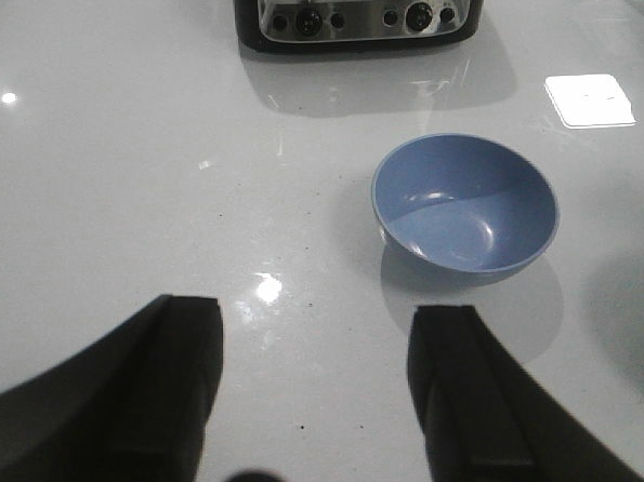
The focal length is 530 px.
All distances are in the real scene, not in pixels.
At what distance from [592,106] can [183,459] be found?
55.9 cm

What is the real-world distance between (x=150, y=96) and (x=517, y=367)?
0.524 meters

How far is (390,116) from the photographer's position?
0.524 m

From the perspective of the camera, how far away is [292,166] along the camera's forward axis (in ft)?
1.586

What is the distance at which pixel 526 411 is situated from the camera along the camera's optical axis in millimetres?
83

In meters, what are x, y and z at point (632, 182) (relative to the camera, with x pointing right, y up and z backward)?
(0.274, 0.052, -0.471)

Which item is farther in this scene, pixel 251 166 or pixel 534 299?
pixel 251 166

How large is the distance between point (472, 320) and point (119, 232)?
0.387 metres

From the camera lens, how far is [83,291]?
0.407 metres

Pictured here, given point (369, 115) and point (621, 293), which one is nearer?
point (621, 293)

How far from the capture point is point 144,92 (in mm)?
546

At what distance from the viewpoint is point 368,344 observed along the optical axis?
0.381m

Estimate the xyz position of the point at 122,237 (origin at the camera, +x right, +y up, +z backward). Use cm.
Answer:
(-16.3, 0.3, -43.6)

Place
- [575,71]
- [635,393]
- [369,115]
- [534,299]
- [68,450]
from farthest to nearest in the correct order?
1. [575,71]
2. [369,115]
3. [534,299]
4. [635,393]
5. [68,450]

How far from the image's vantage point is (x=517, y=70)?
565 mm

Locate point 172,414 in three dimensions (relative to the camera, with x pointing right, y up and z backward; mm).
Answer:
(-23, -27, -84)

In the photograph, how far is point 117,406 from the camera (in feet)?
0.275

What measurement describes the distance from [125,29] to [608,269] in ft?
1.843

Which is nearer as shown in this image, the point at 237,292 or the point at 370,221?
the point at 237,292

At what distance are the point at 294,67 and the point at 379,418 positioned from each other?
1.247 ft

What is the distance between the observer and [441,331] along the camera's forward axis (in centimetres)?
10.3

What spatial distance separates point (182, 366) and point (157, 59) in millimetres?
556

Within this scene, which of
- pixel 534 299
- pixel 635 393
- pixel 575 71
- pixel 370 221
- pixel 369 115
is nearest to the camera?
pixel 635 393
